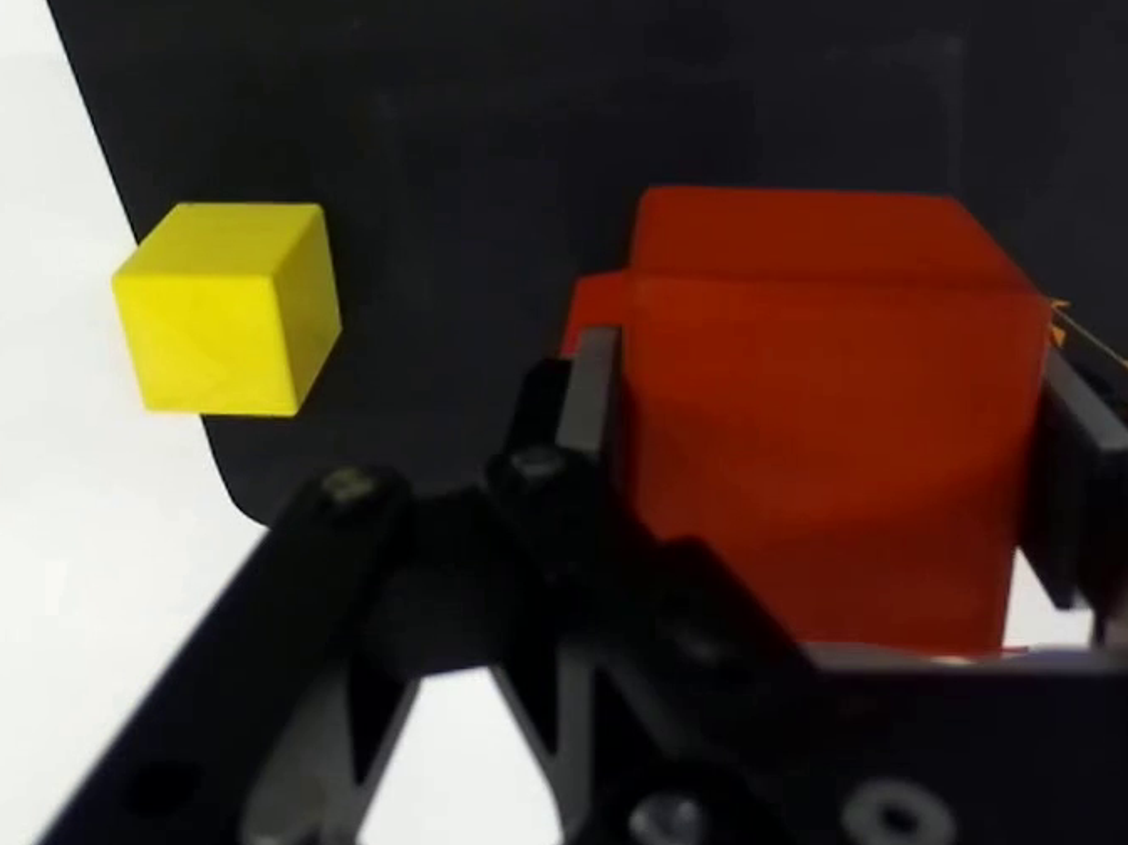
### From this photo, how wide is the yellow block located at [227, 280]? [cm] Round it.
7

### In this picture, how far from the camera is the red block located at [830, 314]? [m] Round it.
0.15

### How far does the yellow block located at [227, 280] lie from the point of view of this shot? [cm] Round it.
34

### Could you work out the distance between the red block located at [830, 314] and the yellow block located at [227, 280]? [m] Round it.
0.23

